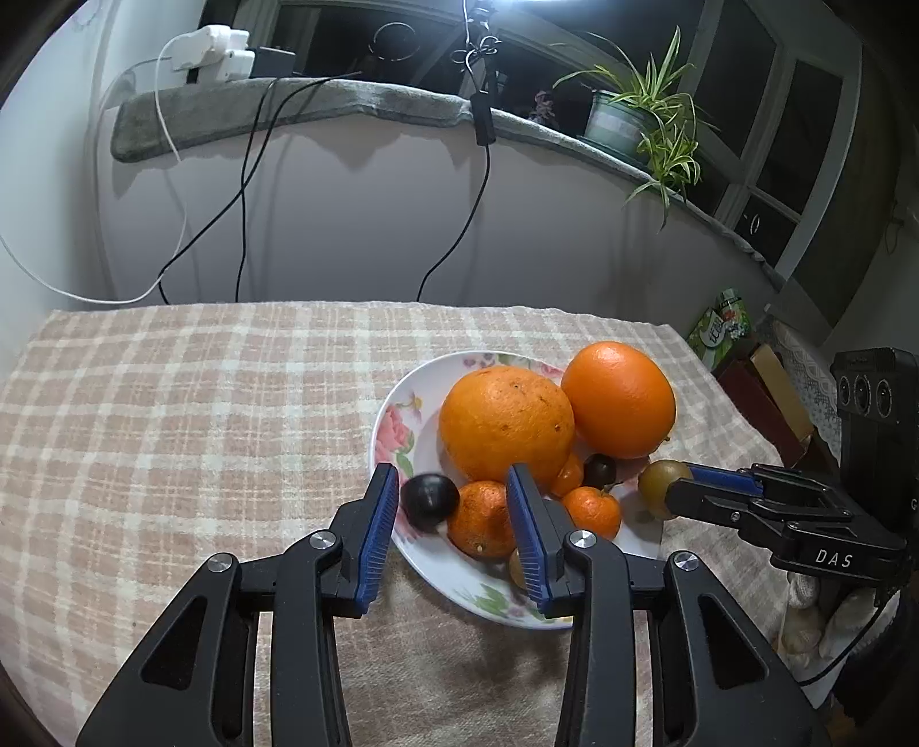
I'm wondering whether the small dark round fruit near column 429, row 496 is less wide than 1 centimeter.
nope
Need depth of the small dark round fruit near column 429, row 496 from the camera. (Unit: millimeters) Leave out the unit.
146
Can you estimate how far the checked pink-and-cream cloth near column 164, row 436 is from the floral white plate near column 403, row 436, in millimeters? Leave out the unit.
153
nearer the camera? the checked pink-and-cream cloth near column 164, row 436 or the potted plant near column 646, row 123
checked pink-and-cream cloth
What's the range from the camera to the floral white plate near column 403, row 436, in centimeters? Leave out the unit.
18.6
